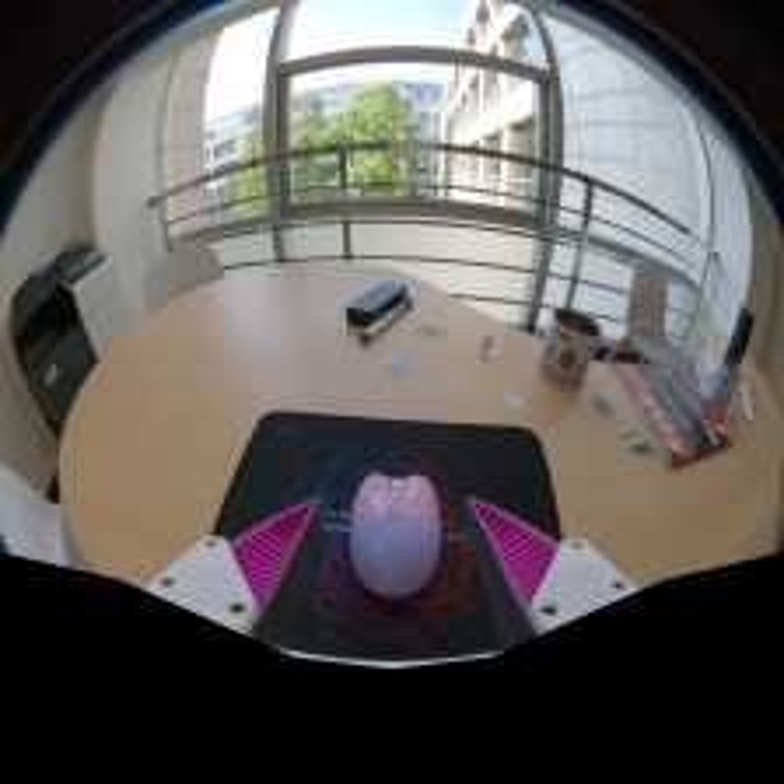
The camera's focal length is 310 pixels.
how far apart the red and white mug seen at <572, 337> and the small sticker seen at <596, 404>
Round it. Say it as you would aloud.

Ten centimetres.

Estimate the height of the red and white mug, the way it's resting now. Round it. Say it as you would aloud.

Eight centimetres.

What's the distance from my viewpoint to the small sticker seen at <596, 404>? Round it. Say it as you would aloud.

Thirty-four centimetres.

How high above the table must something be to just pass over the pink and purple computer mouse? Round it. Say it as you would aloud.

Four centimetres.

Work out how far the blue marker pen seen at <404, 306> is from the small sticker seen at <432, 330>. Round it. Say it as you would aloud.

Eight centimetres.

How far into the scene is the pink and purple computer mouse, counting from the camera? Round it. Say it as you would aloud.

Nineteen centimetres.

